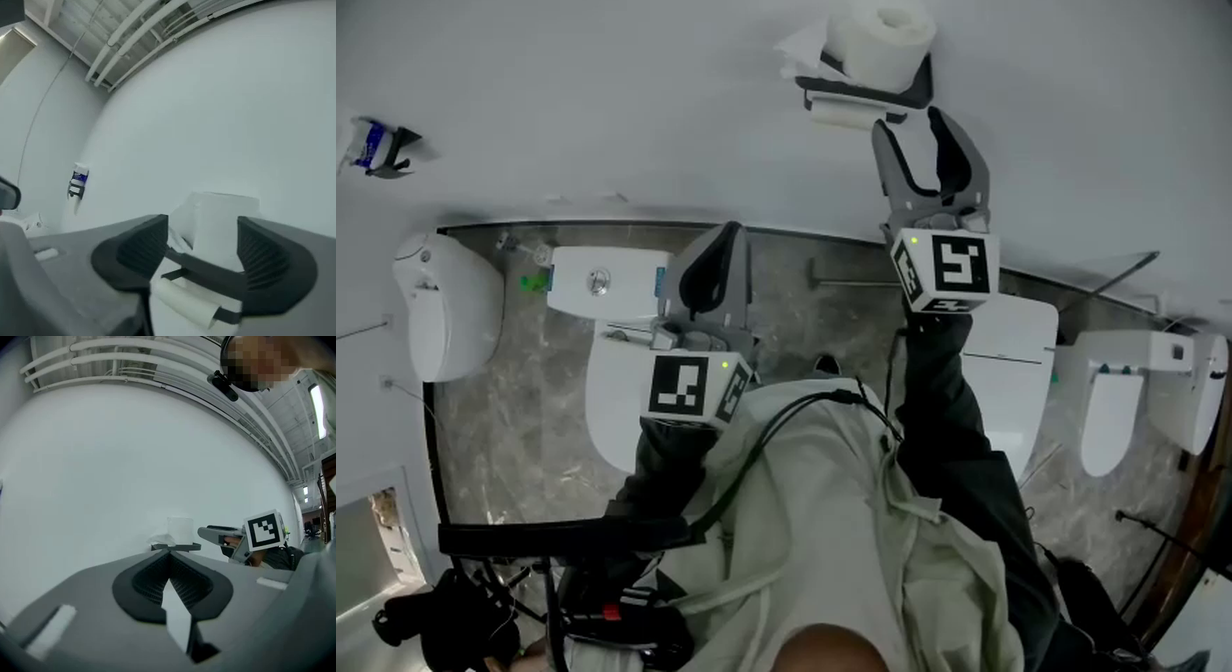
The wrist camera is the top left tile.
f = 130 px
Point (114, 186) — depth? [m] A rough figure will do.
0.58 meters from the camera.
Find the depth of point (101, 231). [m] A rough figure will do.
The depth is 0.07 meters.
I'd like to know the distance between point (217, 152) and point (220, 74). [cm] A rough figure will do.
Best guess: 31 centimeters.
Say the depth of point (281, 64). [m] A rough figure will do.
Approximately 0.21 meters.
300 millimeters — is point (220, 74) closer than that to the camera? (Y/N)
N
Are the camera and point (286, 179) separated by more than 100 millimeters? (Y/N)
Y
